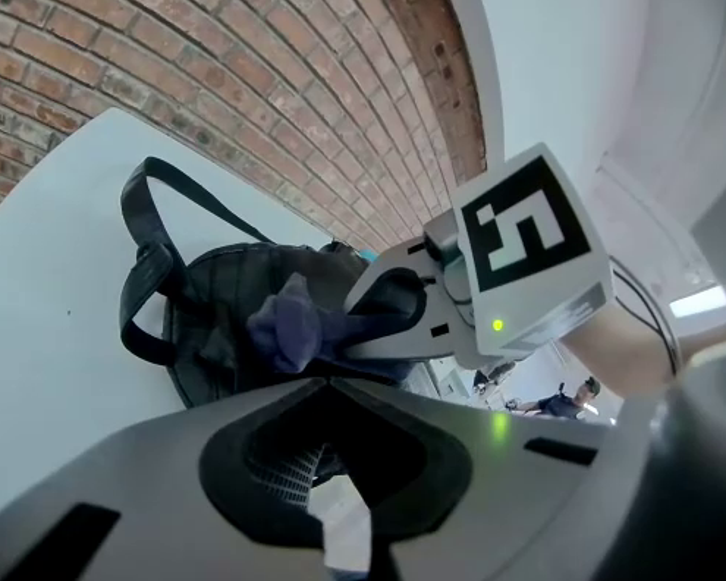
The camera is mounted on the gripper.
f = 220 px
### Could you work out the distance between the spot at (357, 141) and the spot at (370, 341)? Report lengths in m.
0.581

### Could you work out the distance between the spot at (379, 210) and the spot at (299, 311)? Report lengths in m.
0.739

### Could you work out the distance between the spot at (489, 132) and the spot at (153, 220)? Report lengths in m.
0.941

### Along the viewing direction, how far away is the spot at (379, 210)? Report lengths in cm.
82.0

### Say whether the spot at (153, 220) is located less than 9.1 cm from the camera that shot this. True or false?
False.

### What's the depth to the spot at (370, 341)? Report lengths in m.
0.176

